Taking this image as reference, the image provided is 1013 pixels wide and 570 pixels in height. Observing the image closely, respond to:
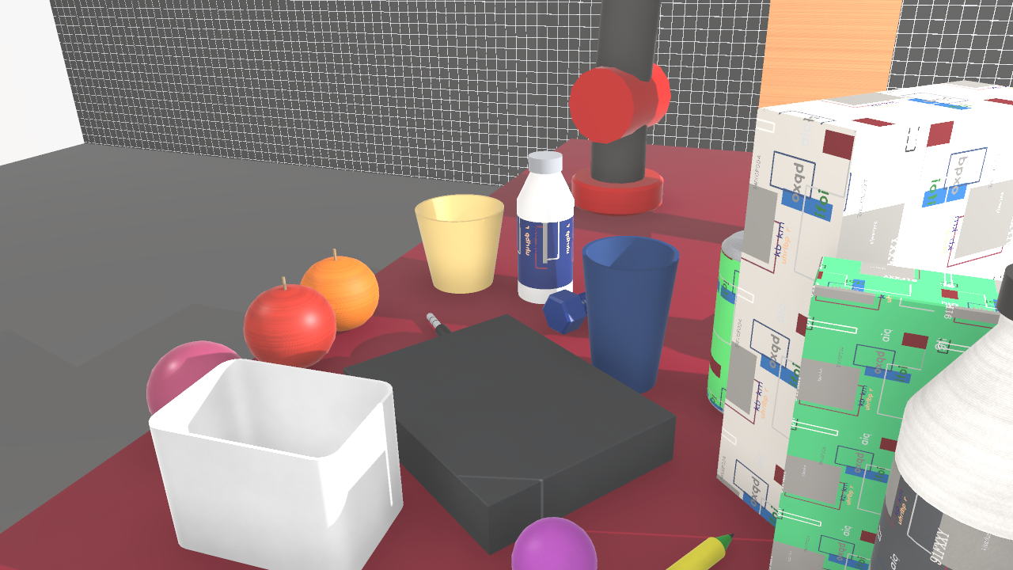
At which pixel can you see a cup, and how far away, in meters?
[460, 242], 0.703 meters

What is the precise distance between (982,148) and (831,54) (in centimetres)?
173.8

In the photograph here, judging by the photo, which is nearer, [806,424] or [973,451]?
[973,451]

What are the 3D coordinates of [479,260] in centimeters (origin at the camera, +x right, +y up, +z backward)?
(-2.5, 2.3, -71.9)

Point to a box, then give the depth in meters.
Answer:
(515, 427), 0.469 meters

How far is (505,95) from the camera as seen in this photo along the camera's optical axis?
3846mm

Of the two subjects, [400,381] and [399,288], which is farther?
[399,288]

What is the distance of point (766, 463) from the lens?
0.43m

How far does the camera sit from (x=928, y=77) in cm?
310.0

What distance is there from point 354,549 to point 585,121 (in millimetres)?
633

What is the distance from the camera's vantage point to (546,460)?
17.27 inches

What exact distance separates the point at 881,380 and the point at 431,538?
249mm

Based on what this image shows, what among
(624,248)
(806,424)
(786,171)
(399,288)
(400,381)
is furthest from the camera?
(399,288)

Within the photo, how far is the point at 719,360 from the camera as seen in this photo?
524 mm

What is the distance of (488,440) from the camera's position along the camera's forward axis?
1.500 feet

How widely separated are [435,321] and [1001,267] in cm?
41.2

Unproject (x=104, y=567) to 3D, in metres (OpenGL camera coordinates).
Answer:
(-0.218, -0.153, -0.417)

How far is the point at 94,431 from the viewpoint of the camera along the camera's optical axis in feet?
6.74

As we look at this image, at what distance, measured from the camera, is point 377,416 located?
0.41 meters
